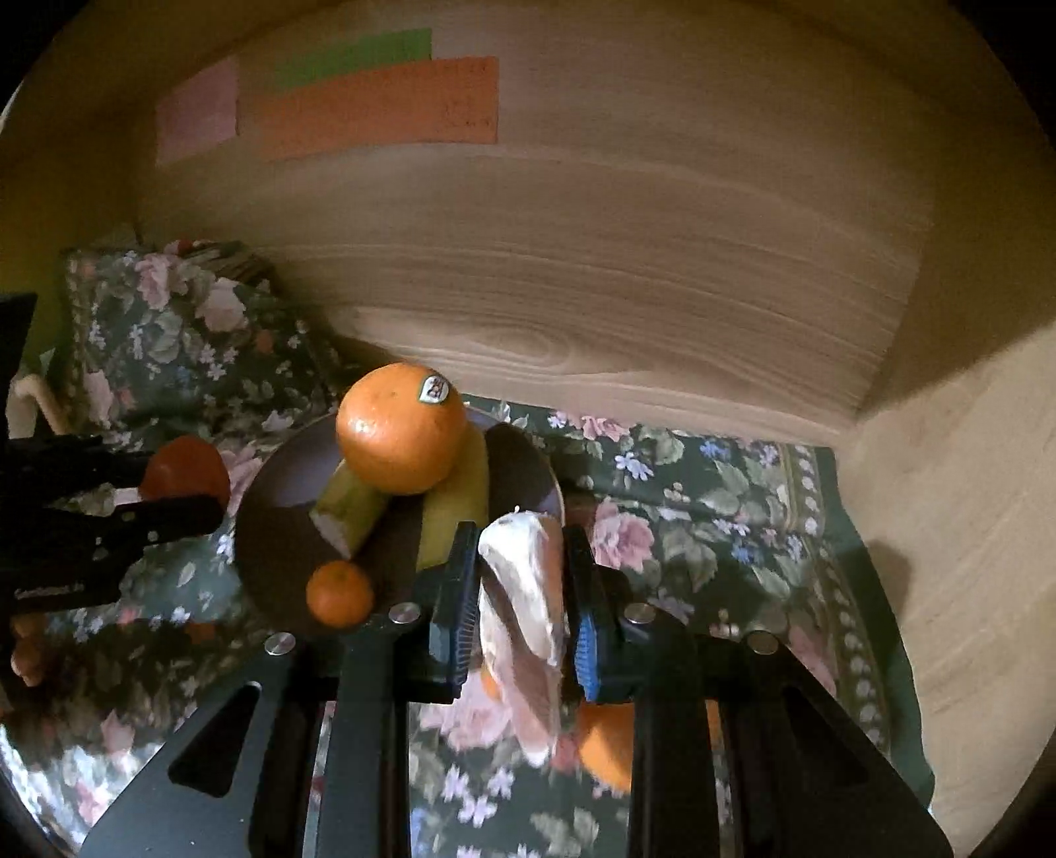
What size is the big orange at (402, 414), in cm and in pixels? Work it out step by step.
Physical size ~ 6.3 cm
Edges: (381, 490), (417, 365)
Apparent size = sqrt((417 - 381)**2 + (490 - 365)**2) = 130 px
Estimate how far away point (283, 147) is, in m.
0.223
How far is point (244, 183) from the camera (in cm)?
24.7
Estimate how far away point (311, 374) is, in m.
0.300
